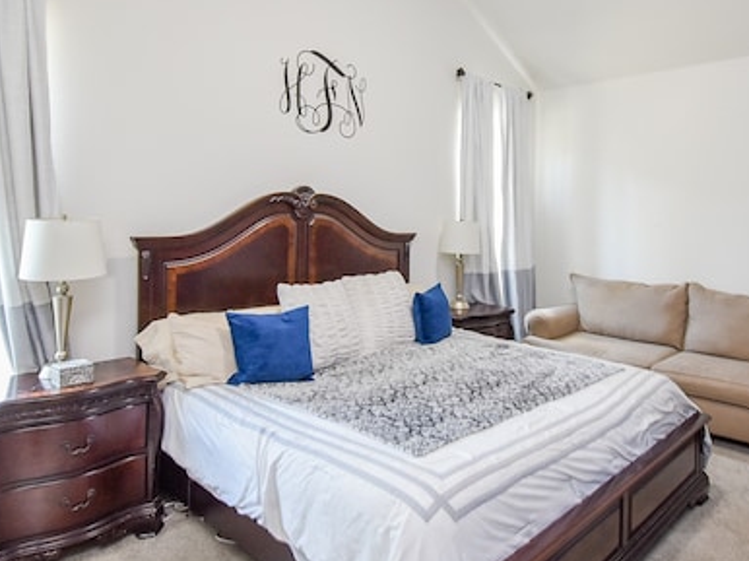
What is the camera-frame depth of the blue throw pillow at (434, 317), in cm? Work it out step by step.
Opposite edges: (429, 288), (437, 343)
True size across the view ≈ 33.2 cm
Size in pixels = sqrt((437 - 429)^2 + (343 - 288)^2) = 56 px
Focal length ≈ 580 px
Depth = focal length * true size / size in pixels = 580 * 33.2 / 56 = 343.9 cm
